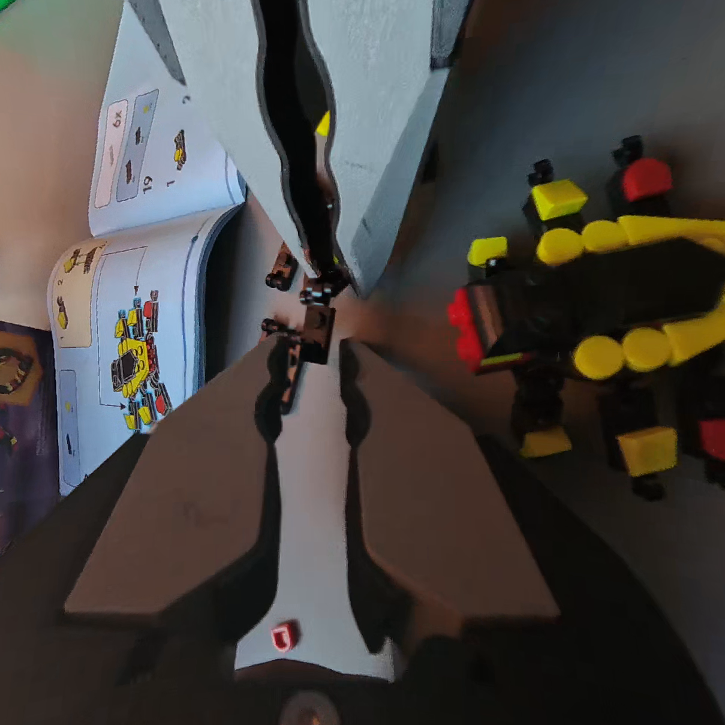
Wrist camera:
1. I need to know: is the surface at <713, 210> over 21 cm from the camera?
No.
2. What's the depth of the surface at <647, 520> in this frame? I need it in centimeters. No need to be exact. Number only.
11
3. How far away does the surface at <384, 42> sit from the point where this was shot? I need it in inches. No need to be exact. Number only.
4
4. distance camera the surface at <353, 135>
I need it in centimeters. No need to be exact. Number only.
11
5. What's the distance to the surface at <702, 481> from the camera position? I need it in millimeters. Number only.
110
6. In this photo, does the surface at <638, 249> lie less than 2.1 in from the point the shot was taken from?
No.
